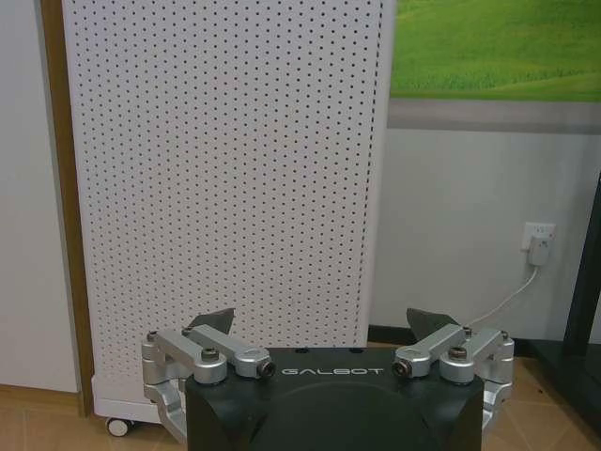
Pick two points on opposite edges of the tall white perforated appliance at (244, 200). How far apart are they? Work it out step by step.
Actual size ≈ 53.5 cm
Edges: (80, 200), (377, 200)
Size in the image = 377 − 80 = 297 px
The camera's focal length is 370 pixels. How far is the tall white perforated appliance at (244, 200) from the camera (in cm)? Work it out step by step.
Distance = focal length × actual size / size in the image = 370 × 53.5 / 297 = 66.6 cm
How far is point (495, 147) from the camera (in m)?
1.047
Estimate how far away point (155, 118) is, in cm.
62.2
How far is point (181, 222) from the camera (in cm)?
65.8
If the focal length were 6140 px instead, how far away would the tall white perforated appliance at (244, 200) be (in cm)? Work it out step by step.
Distance = focal length × actual size / size in the image = 6140 × 53.5 / 297 = 1106.0 cm
